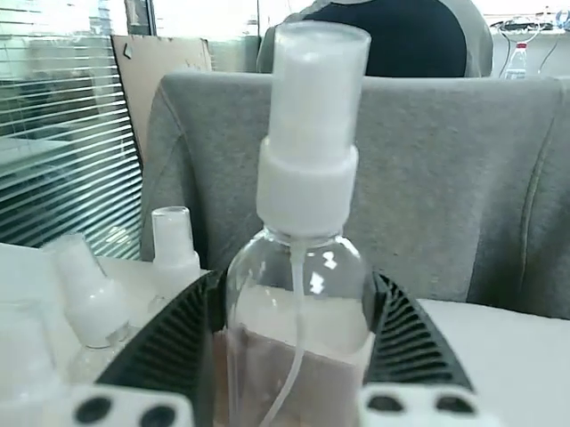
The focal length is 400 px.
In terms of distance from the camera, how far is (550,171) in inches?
14.32

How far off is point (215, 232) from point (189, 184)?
6.2 centimetres

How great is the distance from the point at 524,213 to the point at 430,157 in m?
0.124

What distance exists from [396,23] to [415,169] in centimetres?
36.6

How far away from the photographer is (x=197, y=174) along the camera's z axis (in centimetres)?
43.7

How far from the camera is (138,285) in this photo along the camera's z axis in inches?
16.76

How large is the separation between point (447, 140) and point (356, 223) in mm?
107

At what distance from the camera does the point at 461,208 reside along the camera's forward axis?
364 millimetres

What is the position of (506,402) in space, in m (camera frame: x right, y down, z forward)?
(0.144, 0.127, 0.270)

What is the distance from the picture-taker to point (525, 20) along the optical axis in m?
2.029

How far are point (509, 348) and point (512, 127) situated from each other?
182 mm

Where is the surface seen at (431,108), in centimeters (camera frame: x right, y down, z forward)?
(11.5, -8.8, 33.3)

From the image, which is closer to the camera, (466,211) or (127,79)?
(466,211)

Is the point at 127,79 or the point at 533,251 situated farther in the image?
the point at 127,79

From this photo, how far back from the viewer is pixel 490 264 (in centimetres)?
42.3

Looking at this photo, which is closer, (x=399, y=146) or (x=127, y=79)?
(x=399, y=146)

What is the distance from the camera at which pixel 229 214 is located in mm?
439

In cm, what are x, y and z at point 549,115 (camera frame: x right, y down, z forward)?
(21.5, -8.3, 33.8)

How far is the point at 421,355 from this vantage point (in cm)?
9.0

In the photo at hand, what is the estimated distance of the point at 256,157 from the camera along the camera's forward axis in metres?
0.393

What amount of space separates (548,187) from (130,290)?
41.9cm
